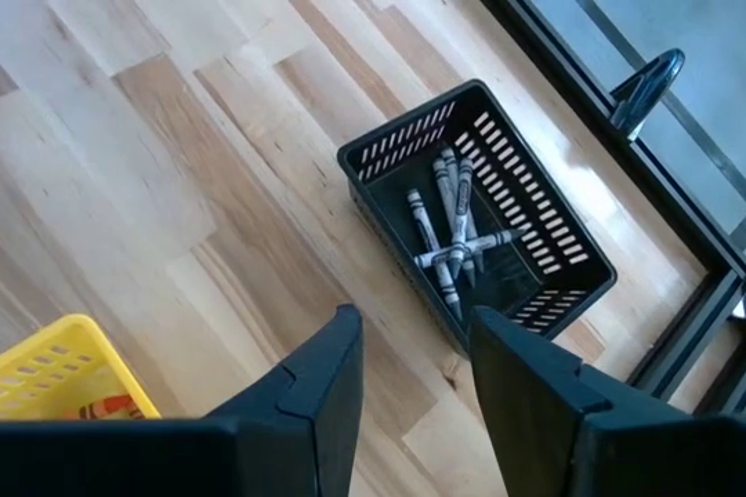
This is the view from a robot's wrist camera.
tool tip to the black tray at <484, 206>, distance please
Report lengths in cm.
22.5 centimeters.

